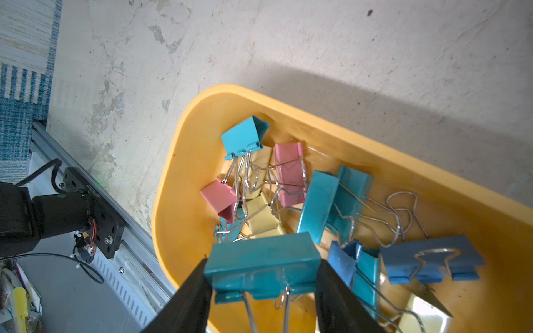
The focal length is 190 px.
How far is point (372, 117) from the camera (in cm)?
15.1
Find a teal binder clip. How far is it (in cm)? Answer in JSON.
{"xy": [262, 257], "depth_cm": 8.2}
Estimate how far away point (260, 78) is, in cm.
19.4
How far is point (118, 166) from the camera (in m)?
0.311
